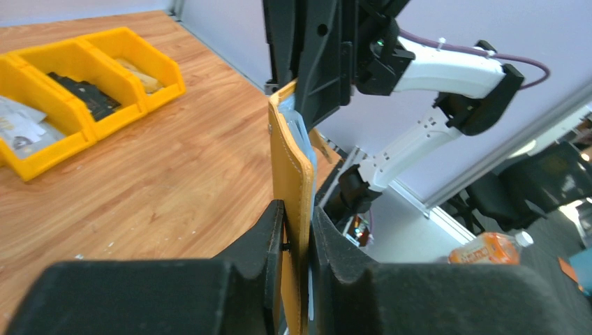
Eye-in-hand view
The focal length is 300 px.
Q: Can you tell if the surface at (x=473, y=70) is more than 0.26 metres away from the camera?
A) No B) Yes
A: B) Yes
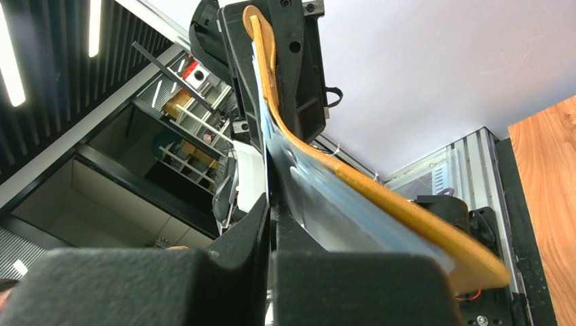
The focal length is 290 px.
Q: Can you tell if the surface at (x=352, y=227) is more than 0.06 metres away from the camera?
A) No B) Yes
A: B) Yes
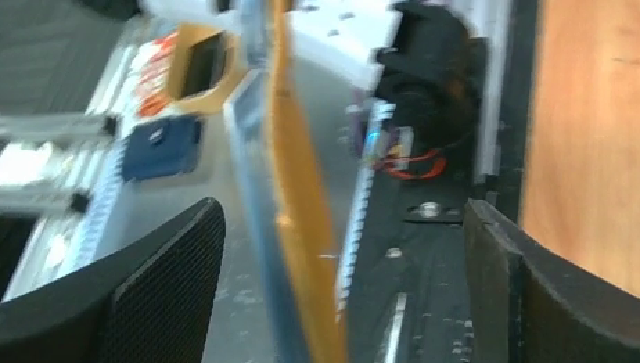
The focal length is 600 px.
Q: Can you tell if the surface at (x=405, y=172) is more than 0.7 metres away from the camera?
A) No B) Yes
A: A) No
